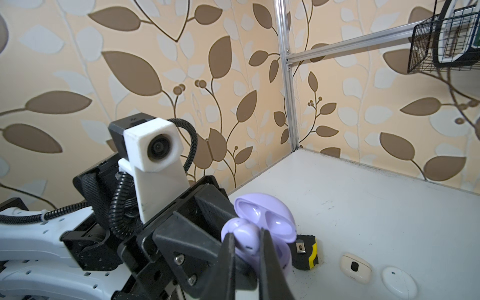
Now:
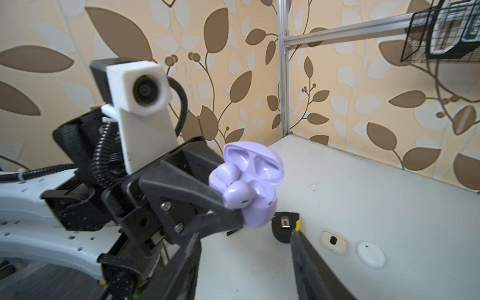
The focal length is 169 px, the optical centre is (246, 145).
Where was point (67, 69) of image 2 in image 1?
[86, 108]
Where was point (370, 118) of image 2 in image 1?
[382, 128]
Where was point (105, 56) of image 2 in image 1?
[119, 93]
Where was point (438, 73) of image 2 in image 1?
[450, 78]
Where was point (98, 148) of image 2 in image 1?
moved
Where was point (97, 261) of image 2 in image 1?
[112, 299]
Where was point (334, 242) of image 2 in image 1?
[355, 269]
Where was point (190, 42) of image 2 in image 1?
[196, 70]
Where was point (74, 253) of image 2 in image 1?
[90, 291]
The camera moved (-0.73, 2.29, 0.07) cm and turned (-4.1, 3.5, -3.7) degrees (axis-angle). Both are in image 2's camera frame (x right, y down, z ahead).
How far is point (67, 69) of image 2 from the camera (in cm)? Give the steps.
Same point in image 1: (86, 108)
Lens distortion: small, but non-square pixels can throw off triangulation
Depth: about 40.9 cm
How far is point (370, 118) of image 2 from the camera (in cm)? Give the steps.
Same point in image 1: (382, 128)
Lens distortion: small
With the camera's turn undone = (382, 128) rotated by (4.1, -3.5, 3.7) degrees = (368, 125)
Disparity in y = 125 - 118 = 7 px, too small to triangulate
Depth: about 62.1 cm
